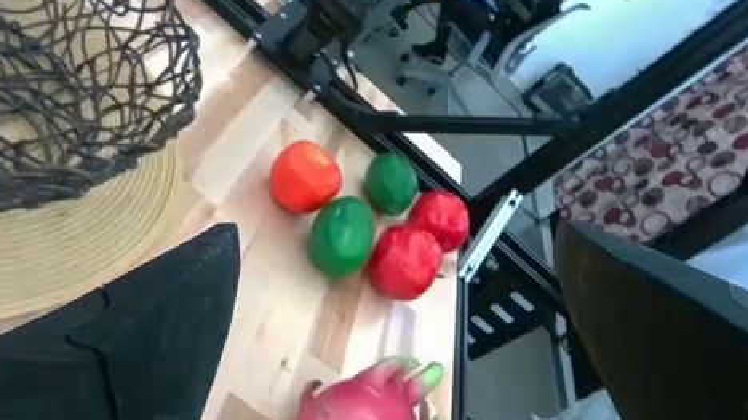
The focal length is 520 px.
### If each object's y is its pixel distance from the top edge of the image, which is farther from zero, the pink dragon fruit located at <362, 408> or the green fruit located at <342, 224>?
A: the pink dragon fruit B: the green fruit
A

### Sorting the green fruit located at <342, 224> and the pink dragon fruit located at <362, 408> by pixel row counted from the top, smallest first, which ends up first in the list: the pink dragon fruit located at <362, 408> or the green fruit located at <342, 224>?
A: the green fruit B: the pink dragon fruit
A

